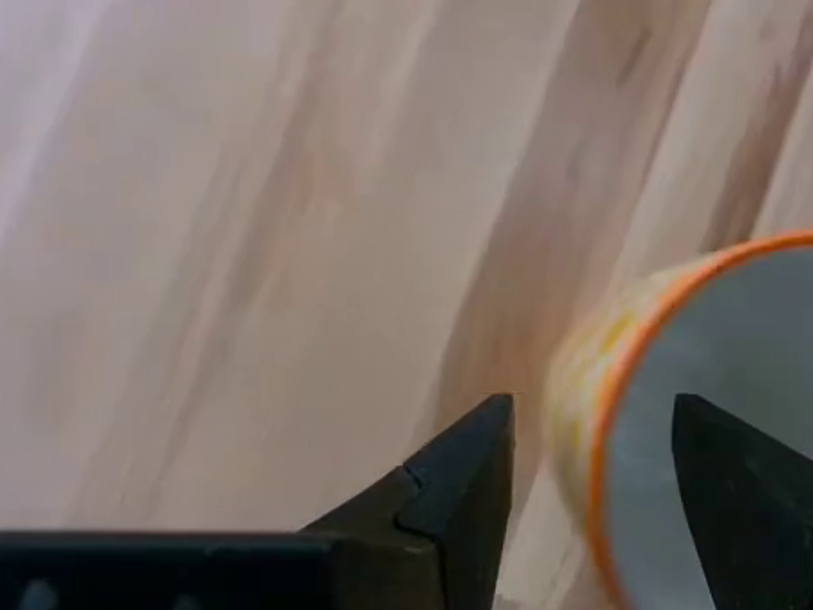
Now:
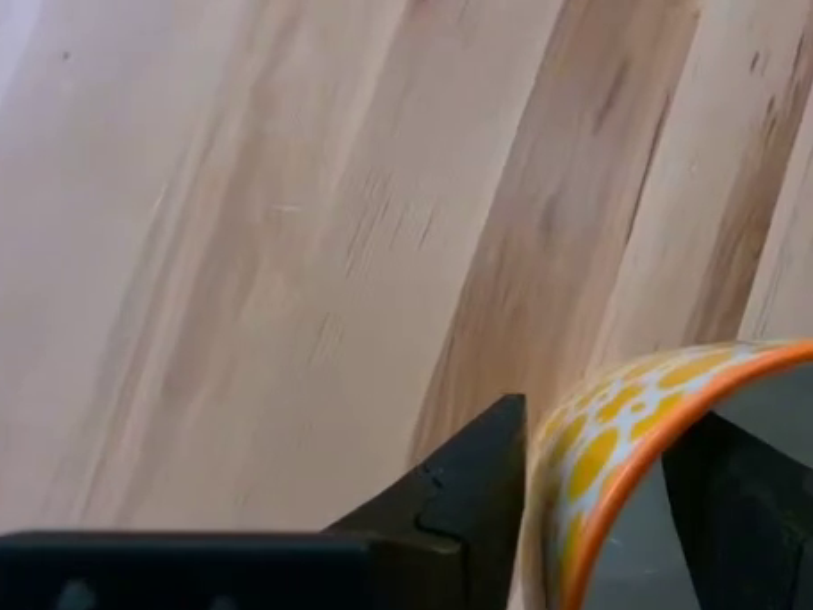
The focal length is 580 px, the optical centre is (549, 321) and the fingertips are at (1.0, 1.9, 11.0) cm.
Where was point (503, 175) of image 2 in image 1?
[534, 126]
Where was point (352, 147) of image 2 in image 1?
[401, 92]
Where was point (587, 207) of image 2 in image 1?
[608, 156]
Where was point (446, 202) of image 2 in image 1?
[482, 146]
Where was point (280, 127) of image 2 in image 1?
[339, 69]
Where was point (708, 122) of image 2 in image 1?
[720, 84]
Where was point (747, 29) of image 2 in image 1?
[759, 2]
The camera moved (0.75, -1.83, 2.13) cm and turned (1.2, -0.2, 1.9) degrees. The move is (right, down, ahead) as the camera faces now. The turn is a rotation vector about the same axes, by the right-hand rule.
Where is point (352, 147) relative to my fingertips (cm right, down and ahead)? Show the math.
Same point in image 1: (401, 92)
Lens distortion: small
With the camera's turn undone = (401, 92) rotated by (-1.2, 0.2, -1.9) degrees = (397, 111)
Parallax in x = 397 - 352 = 45 px
Pixels from centre = 397 - 549 = -152 px
Depth = (focal length * move right - pixels from centre * move ahead) / parallax = (580 * 0.75 - (-152) * 2.13) / 45 = (435 - (-323.76)) / 45 = 758.76 / 45 = 16.9 cm
Right of the camera = (x - centre x) * depth / focal length = (352 - 549) * 16.9 / 580 = -5.7 cm
Down from the camera = (y - centre y) * depth / focal length = (147 - 321) * 16.9 / 580 = -5.1 cm
From the fingertips = (right, down, depth) - fingertips = (-5.7, -5.1, 16.9) - (1.0, 1.9, 11.0) = (-6.7, -7.0, 5.9) cm
Between the fingers? no
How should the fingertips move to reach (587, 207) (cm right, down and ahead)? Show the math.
Same point in image 1: (608, 156)
Lens distortion: small
With the camera's turn undone = (608, 156) rotated by (-1.2, 0.2, -1.9) degrees = (604, 167)
Parallax in y = 167 - 207 = -40 px
Pixels from centre = 167 - 321 = -154 px
Depth = (focal length * move down - pixels from centre * move ahead) / parallax = (580 * (-1.83) - (-154) * 2.13) / (-40) = (-1061.4 - (-328.02)) / (-40) = -733.38 / (-40) = 18.3 cm
Right of the camera = (x - centre x) * depth / focal length = (587 - 549) * 18.3 / 580 = 1.2 cm
Down from the camera = (y - centre y) * depth / focal length = (207 - 321) * 18.3 / 580 = -3.6 cm
From the fingertips = (right, down, depth) - fingertips = (1.2, -3.6, 18.3) - (1.0, 1.9, 11.0) = (0.2, -5.5, 7.3) cm
Between the fingers? no
